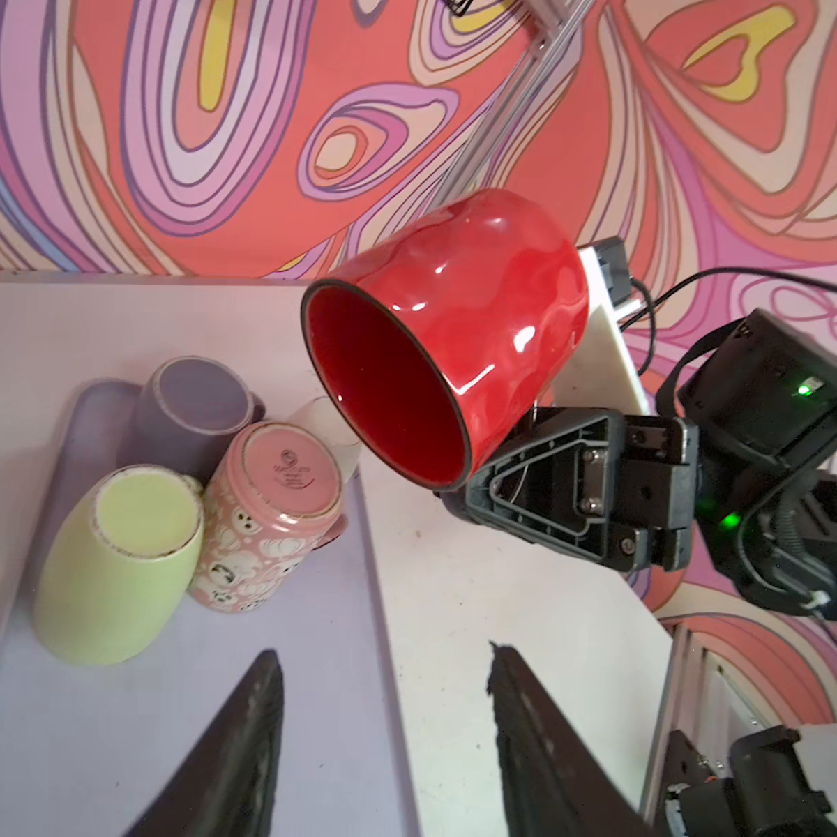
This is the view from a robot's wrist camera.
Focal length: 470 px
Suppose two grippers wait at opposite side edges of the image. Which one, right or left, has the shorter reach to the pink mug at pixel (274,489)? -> Left
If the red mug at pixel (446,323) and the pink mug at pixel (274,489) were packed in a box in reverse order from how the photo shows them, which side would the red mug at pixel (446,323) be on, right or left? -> Left
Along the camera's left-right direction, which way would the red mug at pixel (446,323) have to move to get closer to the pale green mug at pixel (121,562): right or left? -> Left
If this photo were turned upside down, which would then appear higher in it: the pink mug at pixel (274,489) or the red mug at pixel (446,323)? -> The pink mug
